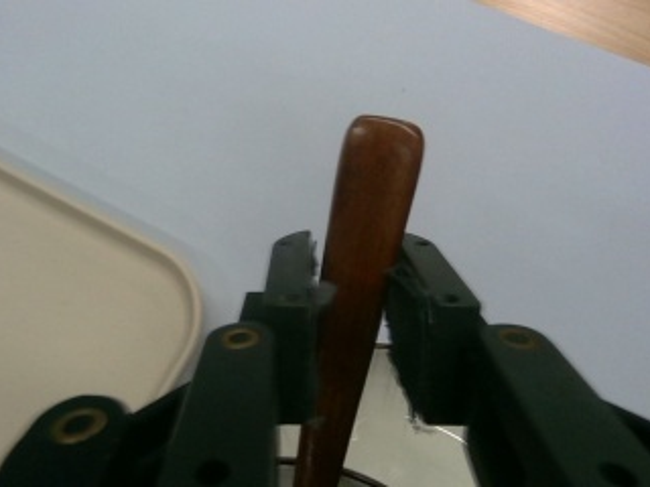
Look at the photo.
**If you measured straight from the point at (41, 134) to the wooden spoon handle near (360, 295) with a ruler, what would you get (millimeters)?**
~206 millimeters

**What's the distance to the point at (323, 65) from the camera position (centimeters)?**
~24.8 centimeters

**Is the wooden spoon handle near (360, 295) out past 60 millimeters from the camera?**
Yes

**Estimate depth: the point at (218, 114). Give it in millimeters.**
~230 millimeters

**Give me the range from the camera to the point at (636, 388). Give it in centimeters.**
~19.0 centimeters

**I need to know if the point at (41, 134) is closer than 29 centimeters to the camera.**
Yes

